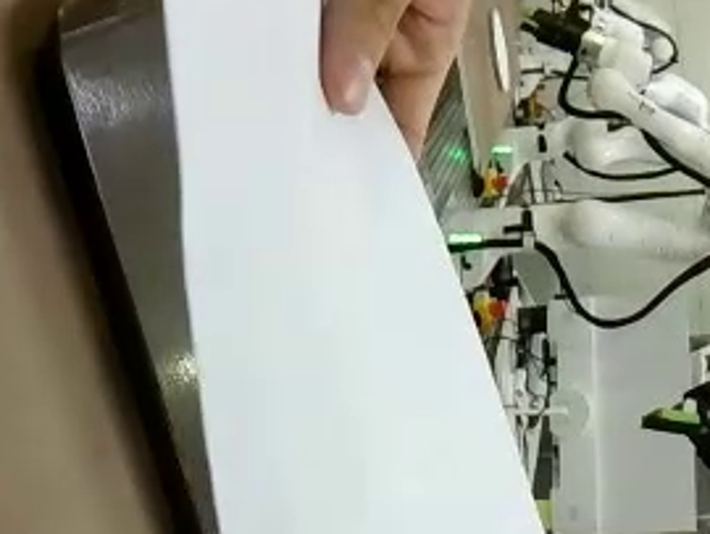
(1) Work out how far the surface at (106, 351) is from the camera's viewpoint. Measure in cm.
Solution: 50.8 centimetres
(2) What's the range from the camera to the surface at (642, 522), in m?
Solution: 2.212 metres
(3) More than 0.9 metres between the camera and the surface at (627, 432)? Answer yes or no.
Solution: yes
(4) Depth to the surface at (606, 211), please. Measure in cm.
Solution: 212.6 centimetres
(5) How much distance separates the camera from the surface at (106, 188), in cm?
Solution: 50.2 centimetres
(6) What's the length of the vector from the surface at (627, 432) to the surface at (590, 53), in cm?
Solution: 88.7 centimetres
